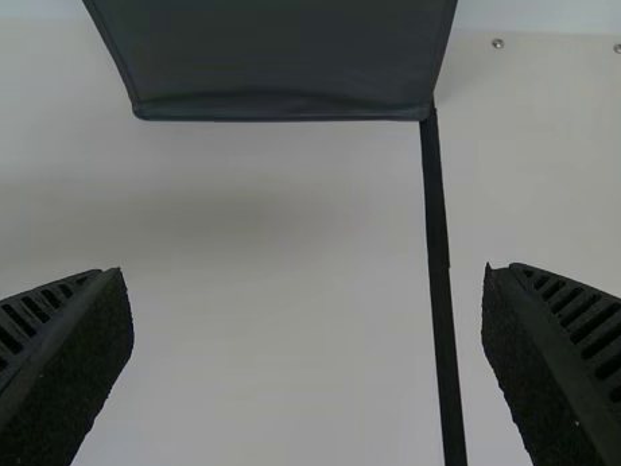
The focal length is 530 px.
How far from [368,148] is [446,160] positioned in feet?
0.26

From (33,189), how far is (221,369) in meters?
0.25

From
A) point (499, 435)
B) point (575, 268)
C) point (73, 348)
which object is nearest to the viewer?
point (73, 348)

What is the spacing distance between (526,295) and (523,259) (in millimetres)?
403

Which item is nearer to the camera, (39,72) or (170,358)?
(170,358)

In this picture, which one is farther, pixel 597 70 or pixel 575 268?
pixel 597 70

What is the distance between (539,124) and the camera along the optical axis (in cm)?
53.4

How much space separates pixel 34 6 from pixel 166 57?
0.23m

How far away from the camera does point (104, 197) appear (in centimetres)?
50.2

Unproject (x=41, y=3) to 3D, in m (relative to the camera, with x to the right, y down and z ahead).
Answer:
(-0.288, -0.246, 0.589)

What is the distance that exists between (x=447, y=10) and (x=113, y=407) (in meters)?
0.41

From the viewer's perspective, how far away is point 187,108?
0.53m

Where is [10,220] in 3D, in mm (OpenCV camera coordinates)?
(-271, -11, 493)

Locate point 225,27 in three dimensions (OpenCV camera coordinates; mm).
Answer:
(-67, -163, 429)

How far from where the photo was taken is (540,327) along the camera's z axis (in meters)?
0.09

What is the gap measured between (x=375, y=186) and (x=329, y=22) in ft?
0.51

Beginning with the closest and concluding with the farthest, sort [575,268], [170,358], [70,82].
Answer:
[170,358]
[575,268]
[70,82]

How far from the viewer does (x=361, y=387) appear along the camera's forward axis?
0.42 meters

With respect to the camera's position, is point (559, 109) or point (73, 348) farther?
point (559, 109)

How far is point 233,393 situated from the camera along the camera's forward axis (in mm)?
419

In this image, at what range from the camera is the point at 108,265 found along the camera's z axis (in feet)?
1.54

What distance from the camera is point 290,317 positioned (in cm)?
44.7

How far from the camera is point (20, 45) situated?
1.929 feet
